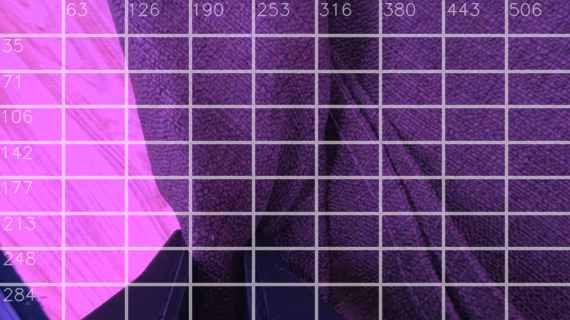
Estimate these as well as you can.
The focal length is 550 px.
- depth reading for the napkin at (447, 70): 0.131 meters
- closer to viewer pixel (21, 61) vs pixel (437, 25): pixel (437, 25)
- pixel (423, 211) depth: 0.135 meters
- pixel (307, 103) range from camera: 0.133 meters
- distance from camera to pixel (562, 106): 0.124 meters
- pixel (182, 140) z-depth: 0.120 meters
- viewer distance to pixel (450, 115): 0.132 meters
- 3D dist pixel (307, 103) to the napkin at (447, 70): 0.033 meters
